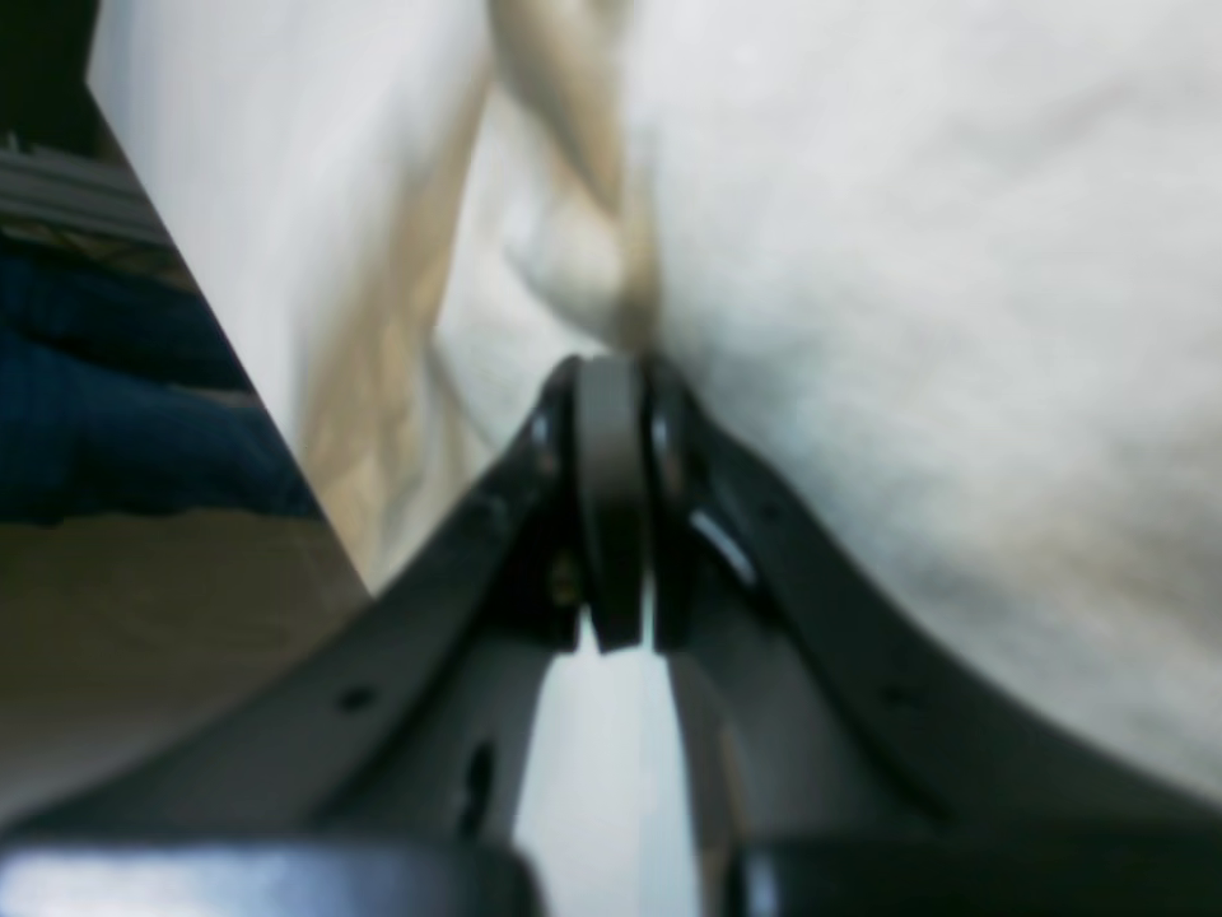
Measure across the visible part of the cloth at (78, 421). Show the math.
True size ≈ 27.2 cm
Opposite edges: (74, 259), (81, 515)
Apparent size = sqrt((81 - 74)^2 + (515 - 259)^2) = 256 px
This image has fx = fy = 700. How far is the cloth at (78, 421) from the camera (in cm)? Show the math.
Distance from the camera = focal length * true size / apparent size = 700 * 27.2 / 256 = 74.4 cm
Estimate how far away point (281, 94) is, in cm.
26.1
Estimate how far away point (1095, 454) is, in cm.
9.0
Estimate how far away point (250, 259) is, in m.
0.282
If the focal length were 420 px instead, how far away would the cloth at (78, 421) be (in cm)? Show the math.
Distance from the camera = focal length * true size / apparent size = 420 * 27.2 / 256 = 44.6 cm
